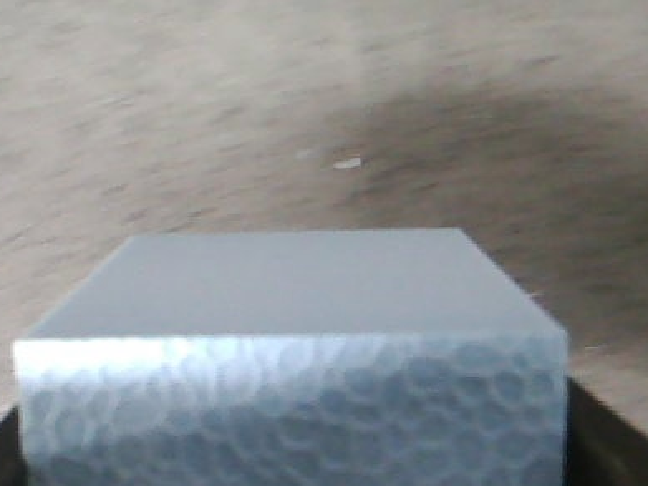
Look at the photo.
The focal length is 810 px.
Seen from the camera, pixel (557, 483) lies at a depth of 9 centimetres.
Pixel (317, 456) lies at roughly 9 centimetres from the camera.
Along the camera's viewing axis, pixel (297, 102) is 23 centimetres out.
The z-distance from the camera to pixel (383, 73) is 23 centimetres.
